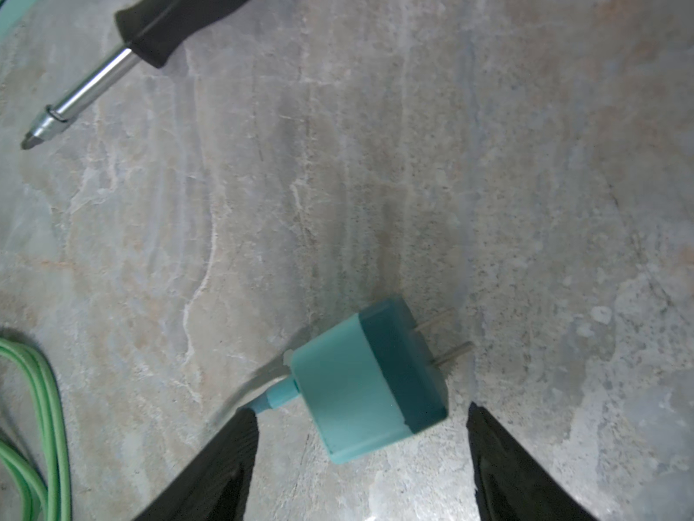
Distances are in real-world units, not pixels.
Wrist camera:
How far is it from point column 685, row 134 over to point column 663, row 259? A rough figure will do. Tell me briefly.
Looks like 4 cm.
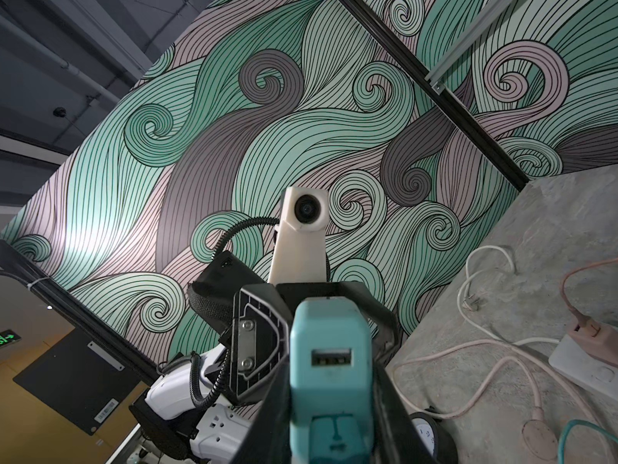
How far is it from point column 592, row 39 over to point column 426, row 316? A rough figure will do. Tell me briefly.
Looks like 60 cm.
